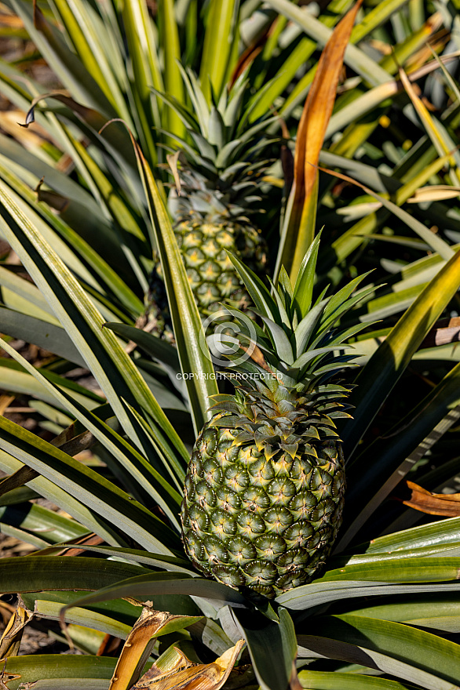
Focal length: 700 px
- Which is closer: the pineapple leaf @ (306,280), the spiky pineapple leaf @ (179,303)? Tell me briefly.
- Going with the pineapple leaf.
- For the pineapple crown @ (289,357), is its width over 70 mm? True or false?
- True.
- Estimate depth: the pineapple crown @ (289,357). Answer in a sentence.
- It's about 495 mm away.
- Can u tell how long the pineapple crown @ (289,357) is
Answer in a sentence.
- It's 156 mm long.
- The ripening pineapple @ (275,445) width? Answer in a sentence.
- It's about 104 mm across.
